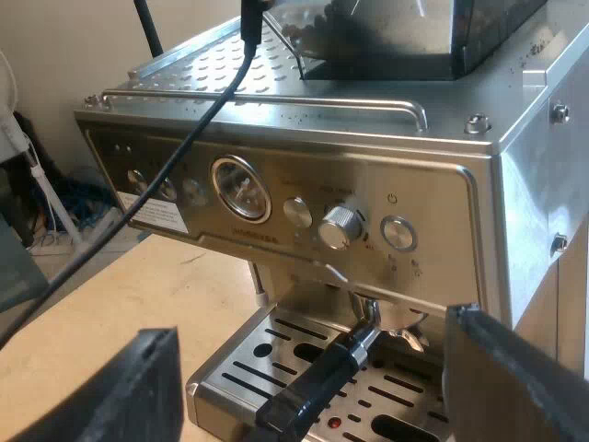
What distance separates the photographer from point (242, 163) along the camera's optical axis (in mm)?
306

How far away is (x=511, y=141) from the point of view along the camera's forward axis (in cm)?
22.4

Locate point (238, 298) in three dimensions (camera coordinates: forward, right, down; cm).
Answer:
(72.4, -8.3, 8.6)

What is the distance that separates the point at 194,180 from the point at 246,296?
1.291 feet

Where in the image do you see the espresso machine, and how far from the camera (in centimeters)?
[276, 197], 30.7 centimeters

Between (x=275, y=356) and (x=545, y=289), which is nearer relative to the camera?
(x=545, y=289)

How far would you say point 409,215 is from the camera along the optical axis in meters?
0.257

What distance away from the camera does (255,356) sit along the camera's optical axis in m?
0.546

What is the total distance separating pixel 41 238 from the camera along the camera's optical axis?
108.82 inches

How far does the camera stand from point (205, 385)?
0.526 m

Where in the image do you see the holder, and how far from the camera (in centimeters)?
[312,385], 35.5 centimeters

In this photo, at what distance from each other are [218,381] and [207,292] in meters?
0.236

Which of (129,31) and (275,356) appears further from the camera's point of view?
(129,31)

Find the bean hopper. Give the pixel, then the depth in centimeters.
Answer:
(386, 37), 28.5 centimeters

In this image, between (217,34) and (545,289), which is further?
(217,34)

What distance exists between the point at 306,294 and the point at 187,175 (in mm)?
242

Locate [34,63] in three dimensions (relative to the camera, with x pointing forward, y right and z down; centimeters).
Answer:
(242.2, -114.6, -72.1)

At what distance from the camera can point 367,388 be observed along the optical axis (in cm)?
48.5

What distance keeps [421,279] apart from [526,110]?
0.092 m

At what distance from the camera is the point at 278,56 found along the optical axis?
380 mm
